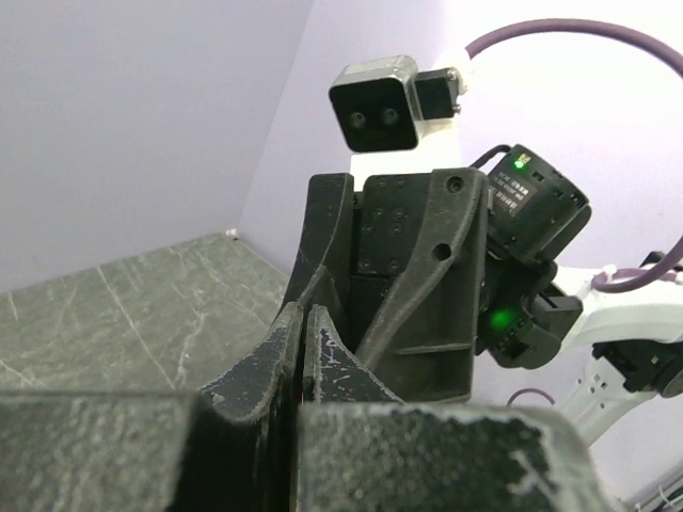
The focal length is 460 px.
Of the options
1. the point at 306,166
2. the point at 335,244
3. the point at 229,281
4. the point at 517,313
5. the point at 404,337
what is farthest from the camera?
the point at 306,166

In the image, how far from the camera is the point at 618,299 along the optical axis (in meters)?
0.374

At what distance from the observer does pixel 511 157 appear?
28.2 cm

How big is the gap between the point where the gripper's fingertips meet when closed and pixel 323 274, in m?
0.051

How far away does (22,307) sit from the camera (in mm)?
672

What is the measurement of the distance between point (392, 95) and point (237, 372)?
0.570ft

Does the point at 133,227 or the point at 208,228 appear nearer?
the point at 133,227

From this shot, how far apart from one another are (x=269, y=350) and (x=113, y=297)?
76.3 cm

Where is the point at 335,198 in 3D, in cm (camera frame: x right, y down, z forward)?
(-0.3, -2.7, 22.3)

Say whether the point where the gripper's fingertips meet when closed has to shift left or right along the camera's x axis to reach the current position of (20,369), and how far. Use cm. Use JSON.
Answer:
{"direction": "left", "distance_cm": 41.3}

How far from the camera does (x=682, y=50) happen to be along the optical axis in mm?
658

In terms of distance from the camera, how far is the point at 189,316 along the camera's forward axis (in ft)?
2.635

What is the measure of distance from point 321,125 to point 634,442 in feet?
2.736

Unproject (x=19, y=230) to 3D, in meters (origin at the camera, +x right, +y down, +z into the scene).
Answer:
(-0.467, -0.036, 0.649)

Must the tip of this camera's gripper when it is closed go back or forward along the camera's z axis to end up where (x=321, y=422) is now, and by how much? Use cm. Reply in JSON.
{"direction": "back", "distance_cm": 11.5}

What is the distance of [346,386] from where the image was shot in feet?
0.268

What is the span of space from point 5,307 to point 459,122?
79.1 cm

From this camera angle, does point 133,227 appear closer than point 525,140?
No

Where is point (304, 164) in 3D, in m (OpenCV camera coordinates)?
(-0.081, -0.198, 1.004)

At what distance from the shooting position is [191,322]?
2.607ft

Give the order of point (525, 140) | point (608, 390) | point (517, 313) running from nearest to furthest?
1. point (517, 313)
2. point (608, 390)
3. point (525, 140)

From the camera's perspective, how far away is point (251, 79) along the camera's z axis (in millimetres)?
886

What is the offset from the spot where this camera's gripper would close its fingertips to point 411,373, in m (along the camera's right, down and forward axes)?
(0.038, 0.027, 0.031)

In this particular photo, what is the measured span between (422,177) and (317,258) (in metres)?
0.063

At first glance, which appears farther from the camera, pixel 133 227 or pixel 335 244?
pixel 133 227

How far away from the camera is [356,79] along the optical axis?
0.747ft

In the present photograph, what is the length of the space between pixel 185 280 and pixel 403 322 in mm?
785
